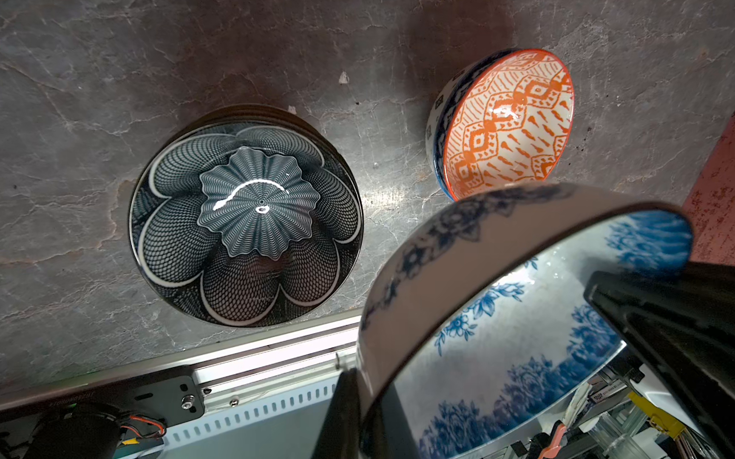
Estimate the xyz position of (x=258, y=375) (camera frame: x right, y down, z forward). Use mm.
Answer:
(-127, 158, 335)

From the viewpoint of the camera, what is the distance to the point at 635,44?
311 mm

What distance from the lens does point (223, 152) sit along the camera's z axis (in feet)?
0.504

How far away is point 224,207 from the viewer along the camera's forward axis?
0.587ft

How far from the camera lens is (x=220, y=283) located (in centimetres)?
17.7

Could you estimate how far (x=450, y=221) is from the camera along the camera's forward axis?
0.085m

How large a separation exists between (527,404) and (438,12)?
260 millimetres

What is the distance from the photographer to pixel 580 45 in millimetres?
288

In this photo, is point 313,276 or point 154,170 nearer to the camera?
point 154,170

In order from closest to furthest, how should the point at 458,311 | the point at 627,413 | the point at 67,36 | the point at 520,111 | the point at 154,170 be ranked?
1. the point at 458,311
2. the point at 154,170
3. the point at 67,36
4. the point at 520,111
5. the point at 627,413

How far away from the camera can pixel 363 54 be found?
0.735 ft

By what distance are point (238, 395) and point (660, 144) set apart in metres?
0.635

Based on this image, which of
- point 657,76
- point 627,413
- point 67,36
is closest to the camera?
point 67,36

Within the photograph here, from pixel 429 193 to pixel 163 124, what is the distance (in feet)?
0.784

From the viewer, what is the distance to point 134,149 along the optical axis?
0.660 feet

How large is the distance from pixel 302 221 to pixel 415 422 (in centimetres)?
12.7

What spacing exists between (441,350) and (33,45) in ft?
0.923

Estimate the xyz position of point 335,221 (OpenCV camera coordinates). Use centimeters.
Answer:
(-2.0, -0.5, 18.1)

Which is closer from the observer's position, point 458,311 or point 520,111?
point 458,311

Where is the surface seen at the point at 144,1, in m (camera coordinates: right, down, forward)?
(-0.136, -0.131, 0.169)

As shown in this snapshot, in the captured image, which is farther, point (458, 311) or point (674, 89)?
point (674, 89)

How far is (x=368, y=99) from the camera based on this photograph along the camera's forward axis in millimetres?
241

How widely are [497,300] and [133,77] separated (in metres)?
0.256
